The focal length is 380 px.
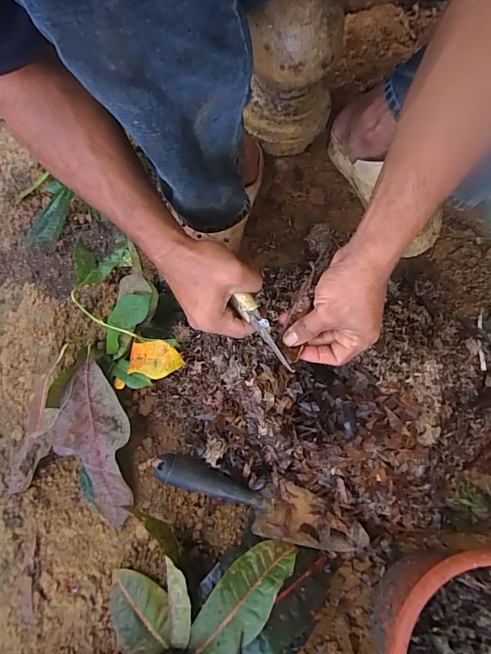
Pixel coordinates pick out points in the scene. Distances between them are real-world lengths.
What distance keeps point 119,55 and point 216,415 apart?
373mm

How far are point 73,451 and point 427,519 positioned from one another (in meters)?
0.447

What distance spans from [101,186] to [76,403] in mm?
268

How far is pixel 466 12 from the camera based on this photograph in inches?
9.84

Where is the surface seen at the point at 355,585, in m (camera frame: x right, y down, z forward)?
(0.132, 0.310, 0.462)

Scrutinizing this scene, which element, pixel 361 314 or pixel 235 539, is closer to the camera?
pixel 361 314

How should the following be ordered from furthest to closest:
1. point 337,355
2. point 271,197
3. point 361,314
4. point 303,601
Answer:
point 271,197 > point 303,601 > point 337,355 > point 361,314

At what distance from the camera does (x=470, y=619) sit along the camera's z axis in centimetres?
36.4

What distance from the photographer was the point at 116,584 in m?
0.457

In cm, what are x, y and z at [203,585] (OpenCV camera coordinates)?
(-4.6, 28.5, 42.5)

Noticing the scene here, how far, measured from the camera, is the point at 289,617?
408 mm

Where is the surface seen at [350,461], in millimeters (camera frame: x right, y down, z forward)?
(121, 154, 440)

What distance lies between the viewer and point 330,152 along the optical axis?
1.993ft

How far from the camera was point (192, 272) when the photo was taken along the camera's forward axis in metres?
0.364

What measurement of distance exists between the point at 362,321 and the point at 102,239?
0.403 meters

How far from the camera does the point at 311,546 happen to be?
45.0 cm

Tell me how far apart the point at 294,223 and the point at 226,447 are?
0.335 m

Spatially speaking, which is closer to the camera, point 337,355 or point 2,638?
point 337,355

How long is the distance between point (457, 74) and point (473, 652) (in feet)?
1.625

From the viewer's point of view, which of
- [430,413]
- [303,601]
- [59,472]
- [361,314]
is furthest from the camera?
[59,472]

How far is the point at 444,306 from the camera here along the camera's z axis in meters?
0.550

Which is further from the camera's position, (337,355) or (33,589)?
(33,589)

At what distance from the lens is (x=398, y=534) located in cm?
47.6
